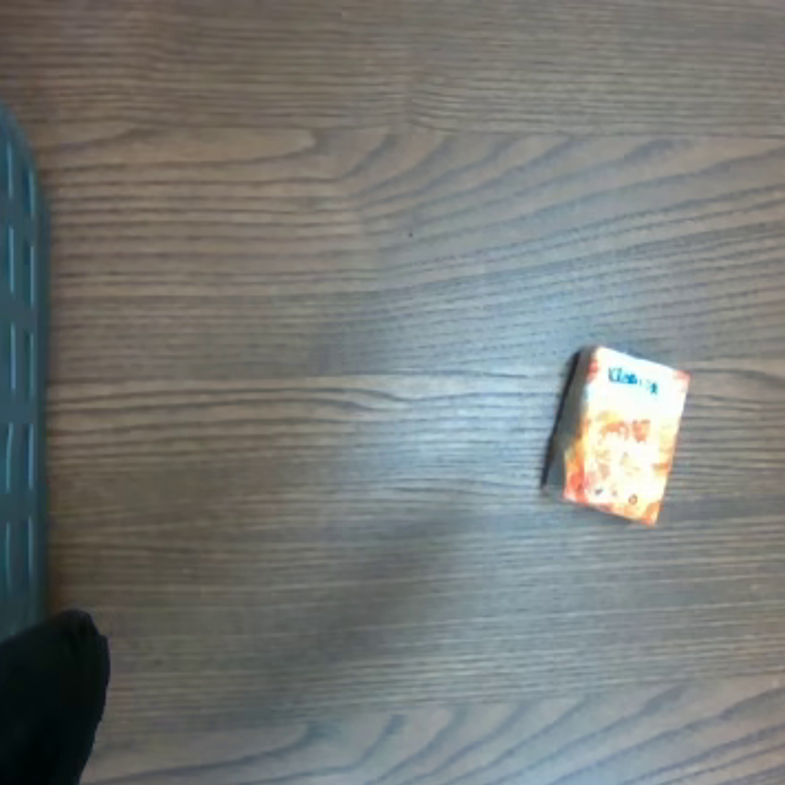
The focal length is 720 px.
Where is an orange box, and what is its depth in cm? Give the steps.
Pixel: (622, 409)
Endpoints: (597, 507), (639, 361)
Apparent size = sqrt((639 - 597)**2 + (507 - 361)**2) = 152 px
Physical size ~ 7.2 cm
Depth = focal length * physical size / apparent size = 720 * 7.2 / 152 = 34.1 cm
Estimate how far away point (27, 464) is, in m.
0.29
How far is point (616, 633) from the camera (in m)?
0.36
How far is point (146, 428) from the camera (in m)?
0.33
